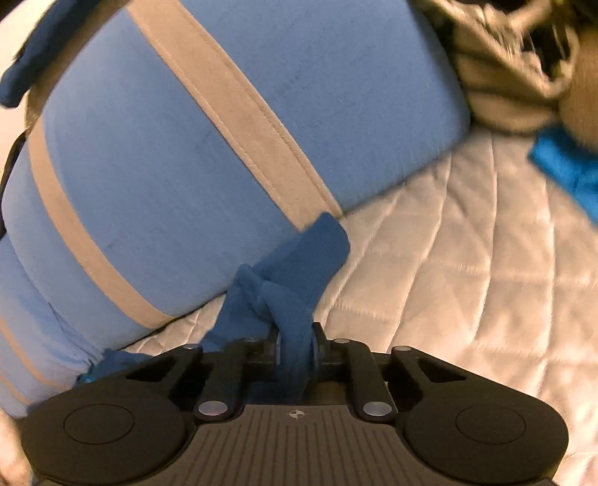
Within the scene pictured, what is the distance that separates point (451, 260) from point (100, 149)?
307mm

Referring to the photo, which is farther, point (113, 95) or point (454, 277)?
point (113, 95)

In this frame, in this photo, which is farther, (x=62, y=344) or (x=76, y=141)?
(x=62, y=344)

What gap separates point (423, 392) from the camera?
62 mm

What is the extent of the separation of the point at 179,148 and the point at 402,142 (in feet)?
0.60

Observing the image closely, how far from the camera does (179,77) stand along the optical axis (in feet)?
0.59

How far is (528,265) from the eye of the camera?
0.406 feet

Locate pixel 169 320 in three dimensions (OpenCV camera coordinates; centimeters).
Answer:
(-14.6, 6.4, 30.1)

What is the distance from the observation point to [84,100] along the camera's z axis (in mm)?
189

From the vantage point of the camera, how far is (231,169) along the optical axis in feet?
0.70

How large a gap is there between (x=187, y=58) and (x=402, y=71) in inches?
6.69

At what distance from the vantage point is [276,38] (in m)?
0.16

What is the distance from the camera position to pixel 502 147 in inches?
6.81

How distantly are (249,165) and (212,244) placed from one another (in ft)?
0.26

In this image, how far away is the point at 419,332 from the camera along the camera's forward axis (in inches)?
5.52

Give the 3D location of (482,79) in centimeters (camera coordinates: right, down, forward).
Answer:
(15.1, -15.1, 15.6)
